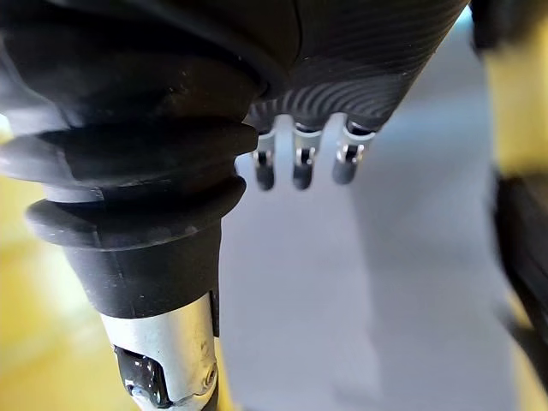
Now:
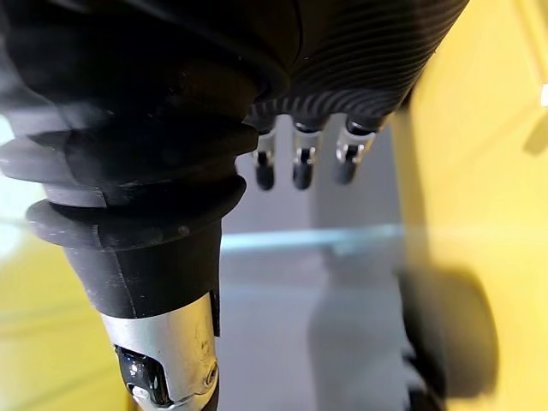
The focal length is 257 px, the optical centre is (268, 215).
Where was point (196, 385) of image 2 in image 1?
on the gripper
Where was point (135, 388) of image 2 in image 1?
on the gripper
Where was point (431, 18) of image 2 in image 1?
on the gripper
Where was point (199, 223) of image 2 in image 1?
on the gripper
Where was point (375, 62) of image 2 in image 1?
on the gripper
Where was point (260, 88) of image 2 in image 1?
on the gripper
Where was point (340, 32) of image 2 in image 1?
on the gripper
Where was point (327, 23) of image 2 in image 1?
on the gripper
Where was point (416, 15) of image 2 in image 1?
on the gripper
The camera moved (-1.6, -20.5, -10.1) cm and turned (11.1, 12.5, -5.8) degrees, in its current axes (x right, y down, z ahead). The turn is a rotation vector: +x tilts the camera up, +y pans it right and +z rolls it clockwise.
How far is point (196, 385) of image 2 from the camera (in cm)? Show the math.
Match in image 1: it moves with the camera, so can't triangulate
Depth ≈ 9.6 cm
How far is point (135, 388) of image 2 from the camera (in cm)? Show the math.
Match in image 1: it moves with the camera, so can't triangulate
Depth ≈ 8.8 cm
